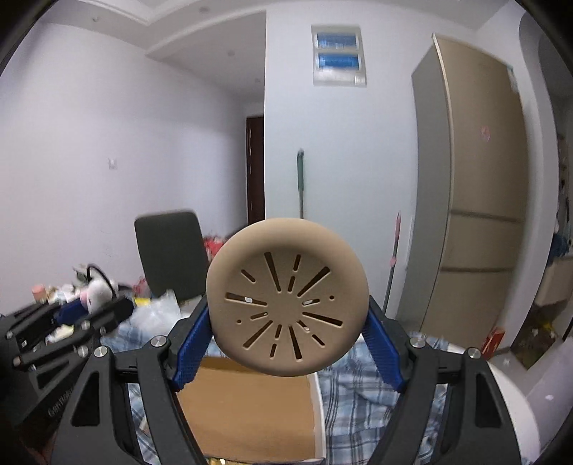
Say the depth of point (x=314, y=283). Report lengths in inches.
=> 3.7
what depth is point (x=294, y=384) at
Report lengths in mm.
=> 318
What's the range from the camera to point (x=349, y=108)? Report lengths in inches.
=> 43.6
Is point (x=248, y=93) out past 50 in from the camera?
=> yes
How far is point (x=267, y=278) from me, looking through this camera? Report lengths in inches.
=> 3.7
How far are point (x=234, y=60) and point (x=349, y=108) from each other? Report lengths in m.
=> 1.769
